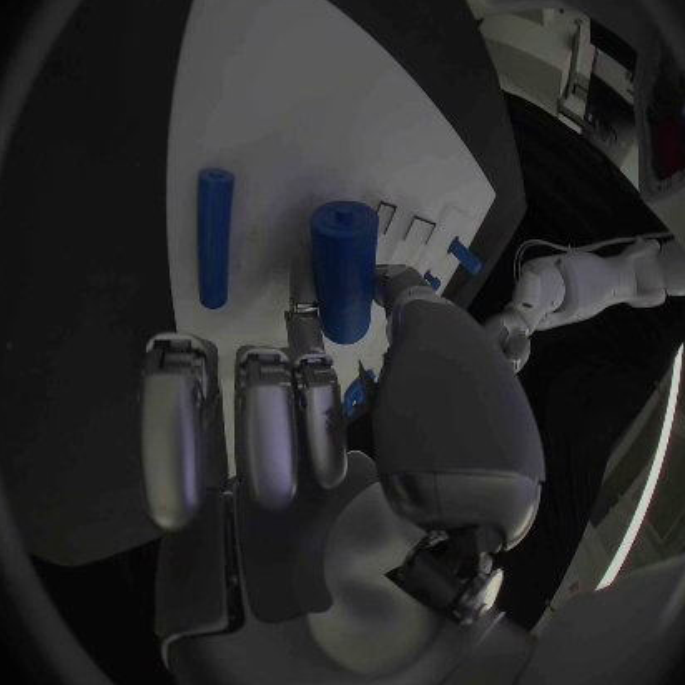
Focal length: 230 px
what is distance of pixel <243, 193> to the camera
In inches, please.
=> about 3.4 inches
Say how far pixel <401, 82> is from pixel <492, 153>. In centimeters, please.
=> about 19.6 centimeters
